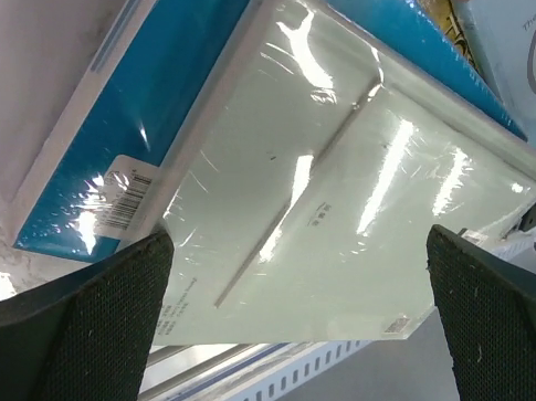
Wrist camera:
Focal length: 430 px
What lateral direction should the gripper take to retreat from the bright blue book located at [114, 133]?
=> right
After the gripper moves 2 in in its pointing direction, are the fingertips beyond the point level with the bright blue book located at [114, 133]?
=> yes
